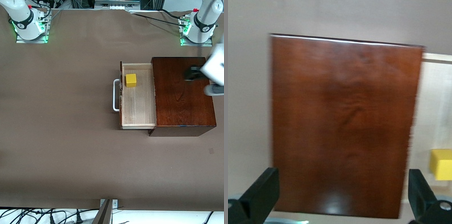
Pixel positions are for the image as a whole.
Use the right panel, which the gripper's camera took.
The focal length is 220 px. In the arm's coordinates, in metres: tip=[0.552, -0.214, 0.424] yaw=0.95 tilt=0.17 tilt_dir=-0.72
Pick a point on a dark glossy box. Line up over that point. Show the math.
Dark glossy box: pixel (344, 123)
Where the gripper would land: (353, 94)
Gap right in the picture: about -0.017 m
Gap up in the picture: about -0.052 m
Picture right, in the arm's axes = (cos(yaw), sin(yaw)) = (cos(0.95), sin(0.95)) = (0.582, 0.813)
Picture up, in the arm's axes = (-sin(yaw), cos(yaw)) = (-0.813, 0.582)
Move = gap right * picture right + gap up * picture up = -0.017 * (0.582, 0.813) + (-0.052) * (-0.813, 0.582) = (0.032, -0.044) m
Target = tip + move = (0.552, -0.214) + (0.032, -0.044) = (0.584, -0.258) m
Length of the move = sqrt(0.032^2 + (-0.044)^2) = 0.054 m
Lined up to begin with (within 0.02 m)? 0.054 >= 0.02, so no
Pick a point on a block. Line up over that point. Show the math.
Block: pixel (444, 163)
Where the gripper would land: (353, 94)
Gap right in the picture: about 0.186 m
Gap up in the picture: about -0.168 m
Picture right, in the arm's axes = (cos(yaw), sin(yaw)) = (cos(0.95), sin(0.95)) = (0.582, 0.813)
Picture up, in the arm's axes = (-sin(yaw), cos(yaw)) = (-0.813, 0.582)
Move = gap right * picture right + gap up * picture up = 0.186 * (0.582, 0.813) + (-0.168) * (-0.813, 0.582) = (0.245, 0.053) m
Target = tip + move = (0.552, -0.214) + (0.245, 0.053) = (0.797, -0.161) m
Length of the move = sqrt(0.245^2 + 0.053^2) = 0.251 m
Lined up to begin with (within 0.02 m)? 0.251 >= 0.02, so no
